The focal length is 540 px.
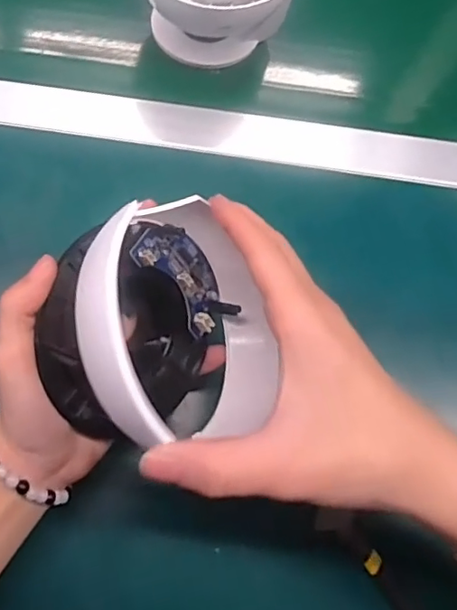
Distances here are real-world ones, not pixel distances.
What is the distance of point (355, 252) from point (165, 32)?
230mm

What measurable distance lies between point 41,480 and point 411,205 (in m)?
0.30

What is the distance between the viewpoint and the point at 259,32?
0.42 meters

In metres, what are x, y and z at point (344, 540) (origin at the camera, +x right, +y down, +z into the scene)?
(0.056, 0.118, 0.335)

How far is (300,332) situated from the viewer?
0.22m

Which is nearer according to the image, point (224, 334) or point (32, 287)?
point (32, 287)

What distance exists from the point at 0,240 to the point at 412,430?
0.27 meters

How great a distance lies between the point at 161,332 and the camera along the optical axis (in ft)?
0.92

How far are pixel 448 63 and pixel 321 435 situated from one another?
1.03 m

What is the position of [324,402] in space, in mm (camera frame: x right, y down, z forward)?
(33, 33, 220)

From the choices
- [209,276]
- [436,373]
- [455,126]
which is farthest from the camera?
[455,126]

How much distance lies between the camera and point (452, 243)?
1.329ft

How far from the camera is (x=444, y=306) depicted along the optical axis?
39.3 cm

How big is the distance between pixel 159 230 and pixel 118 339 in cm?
8.5

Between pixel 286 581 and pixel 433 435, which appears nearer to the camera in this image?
pixel 433 435

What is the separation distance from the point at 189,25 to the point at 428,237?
22.9 cm

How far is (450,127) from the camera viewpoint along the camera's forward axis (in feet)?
3.72

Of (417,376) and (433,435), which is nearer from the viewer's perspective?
(433,435)

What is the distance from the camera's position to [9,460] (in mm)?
248

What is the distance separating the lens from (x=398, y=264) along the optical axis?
1.306ft

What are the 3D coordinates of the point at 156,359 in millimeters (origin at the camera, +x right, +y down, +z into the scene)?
(-38, 25, 282)

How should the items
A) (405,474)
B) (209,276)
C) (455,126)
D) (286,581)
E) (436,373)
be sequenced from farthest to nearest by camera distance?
(455,126) → (436,373) → (286,581) → (209,276) → (405,474)

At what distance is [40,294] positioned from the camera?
9.15 inches
